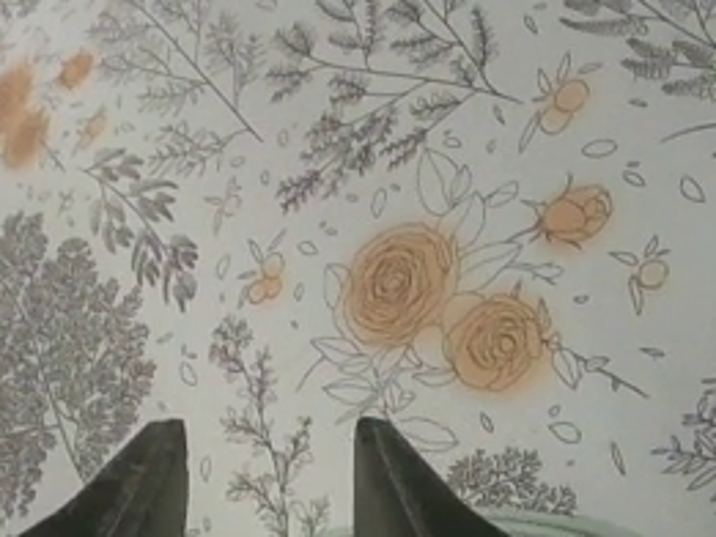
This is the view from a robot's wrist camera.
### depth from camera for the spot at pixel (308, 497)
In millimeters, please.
around 301mm

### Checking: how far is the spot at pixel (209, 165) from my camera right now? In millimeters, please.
around 392mm

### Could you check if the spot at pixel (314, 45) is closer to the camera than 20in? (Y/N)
Y

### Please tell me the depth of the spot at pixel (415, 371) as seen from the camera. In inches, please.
around 11.7in

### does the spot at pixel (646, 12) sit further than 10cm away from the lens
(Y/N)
Y

